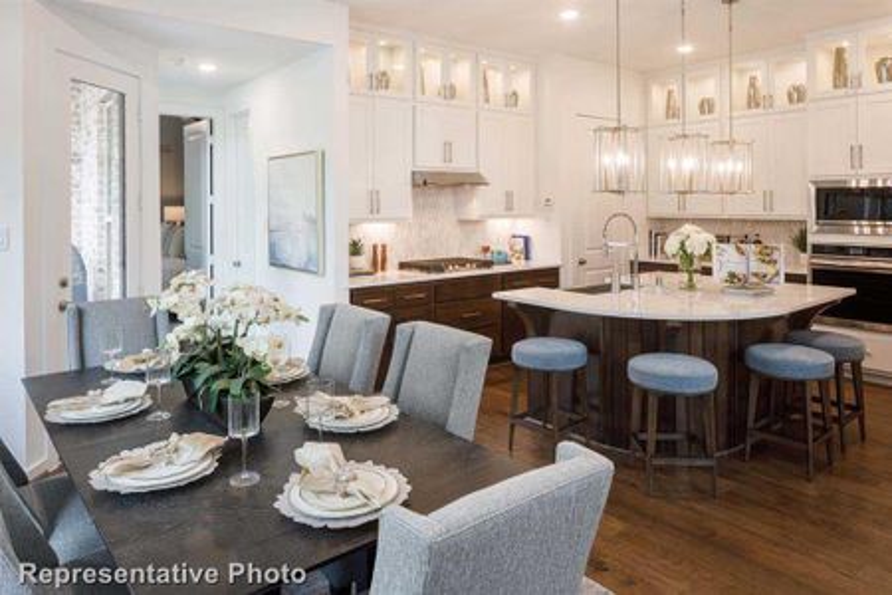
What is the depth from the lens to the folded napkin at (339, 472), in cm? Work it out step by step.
Edges: (294, 452), (374, 502)
Actual span parallel to the image plane ≈ 23.2 cm
Span in pixels = √((374 − 294)² + (502 − 452)²) = 94 px
Focal length ≈ 660 px
Depth = focal length × actual span ÷ span in pixels = 660 × 23.2 ÷ 94 = 162.9 cm
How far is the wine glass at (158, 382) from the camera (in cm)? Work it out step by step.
Edges: (158, 349), (158, 421)
Actual span parallel to the image plane ≈ 26.5 cm
Span in pixels = 421 − 349 = 72 px
Depth = focal length × actual span ÷ span in pixels = 660 × 26.5 ÷ 72 = 242.9 cm
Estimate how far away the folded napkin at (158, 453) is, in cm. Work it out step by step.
Edges: (101, 462), (226, 441)
Actual span parallel to the image plane ≈ 34.3 cm
Span in pixels = √((226 − 101)² + (462 − 441)²) = 127 px
Depth = focal length × actual span ÷ span in pixels = 660 × 34.3 ÷ 127 = 178.3 cm
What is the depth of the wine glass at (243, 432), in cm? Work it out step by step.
Edges: (243, 396), (245, 487)
Actual span parallel to the image plane ≈ 24.1 cm
Span in pixels = √((245 − 243)² + (487 − 396)²) = 91 px
Depth = focal length × actual span ÷ span in pixels = 660 × 24.1 ÷ 91 = 174.8 cm
